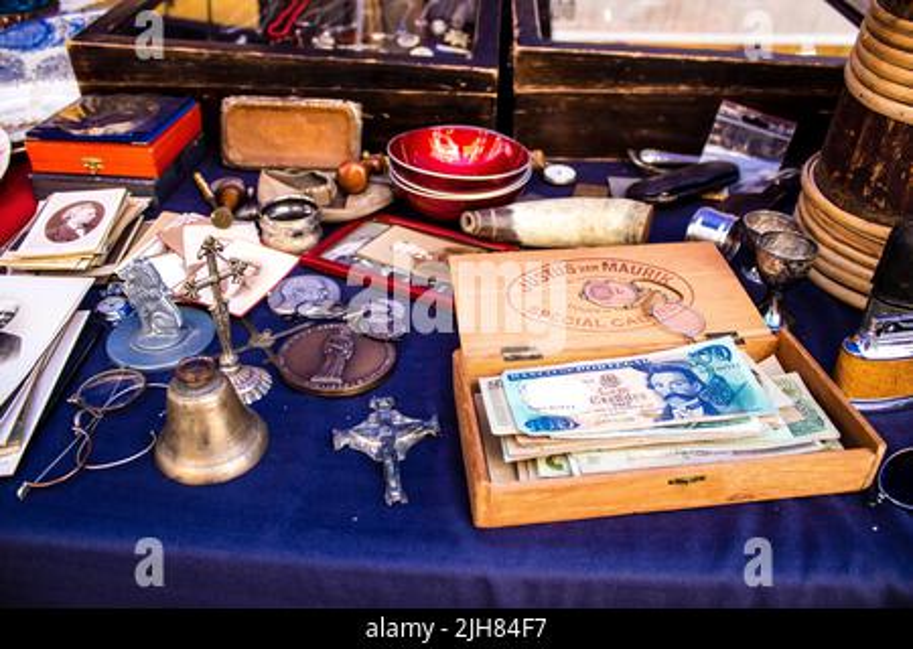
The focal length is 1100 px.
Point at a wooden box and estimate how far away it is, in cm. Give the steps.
Pixel: (629, 337)
Opposite edges: (459, 325), (881, 455)
Apparent span = sqrt((881 - 459)**2 + (455 - 325)**2) = 442 px
Real span ~ 25.8 cm
Distance = focal length * real span / apparent span = 1100 * 25.8 / 442 = 64.2 cm
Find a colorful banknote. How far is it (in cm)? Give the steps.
Pixel: (636, 392)
Opposite edges: (508, 402), (759, 382)
Apparent span = sqrt((759 - 508)**2 + (402 - 382)**2) = 252 px
Real span ~ 14.1 cm
Distance = focal length * real span / apparent span = 1100 * 14.1 / 252 = 61.5 cm
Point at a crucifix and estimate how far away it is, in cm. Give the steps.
Pixel: (222, 321)
Opposite edges: (205, 240), (250, 402)
Apparent span = sqrt((250 - 205)**2 + (402 - 240)**2) = 168 px
Real span ~ 10.1 cm
Distance = focal length * real span / apparent span = 1100 * 10.1 / 168 = 66.1 cm
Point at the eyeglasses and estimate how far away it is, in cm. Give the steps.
Pixel: (88, 422)
Opposite edges: (23, 499), (136, 372)
Apparent span = sqrt((136 - 23)**2 + (499 - 372)**2) = 170 px
Real span ~ 10.1 cm
Distance = focal length * real span / apparent span = 1100 * 10.1 / 170 = 65.4 cm
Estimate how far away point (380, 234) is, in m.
0.798
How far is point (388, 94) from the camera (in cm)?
89.6
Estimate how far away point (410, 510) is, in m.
0.595
